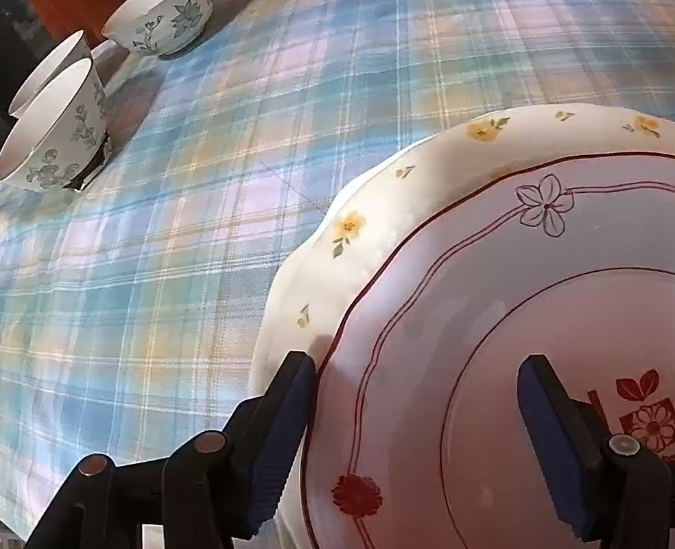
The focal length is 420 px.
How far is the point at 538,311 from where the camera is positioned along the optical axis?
120mm

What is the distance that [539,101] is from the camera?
19.2cm

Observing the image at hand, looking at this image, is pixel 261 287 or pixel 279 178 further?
pixel 279 178

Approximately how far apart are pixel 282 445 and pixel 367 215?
8.3cm

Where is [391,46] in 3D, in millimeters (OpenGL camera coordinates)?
(31, 151, -250)

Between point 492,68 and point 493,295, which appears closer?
point 493,295

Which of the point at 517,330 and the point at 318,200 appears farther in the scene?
the point at 318,200

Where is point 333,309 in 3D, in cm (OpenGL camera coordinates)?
(-0.1, -1.1, -13.1)

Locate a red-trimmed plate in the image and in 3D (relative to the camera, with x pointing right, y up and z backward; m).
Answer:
[618,294], at (0.088, -0.008, -0.112)

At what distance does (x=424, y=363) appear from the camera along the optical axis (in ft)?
0.393

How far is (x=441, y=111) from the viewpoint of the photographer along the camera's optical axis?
0.211 metres

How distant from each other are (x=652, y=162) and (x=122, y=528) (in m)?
0.173

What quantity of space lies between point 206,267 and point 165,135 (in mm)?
139

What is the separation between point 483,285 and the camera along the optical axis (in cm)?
12.3

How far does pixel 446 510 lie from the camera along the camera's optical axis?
101 millimetres

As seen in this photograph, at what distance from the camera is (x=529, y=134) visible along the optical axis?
5.21 inches

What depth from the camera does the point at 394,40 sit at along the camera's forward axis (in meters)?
0.253

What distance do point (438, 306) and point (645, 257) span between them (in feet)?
0.232
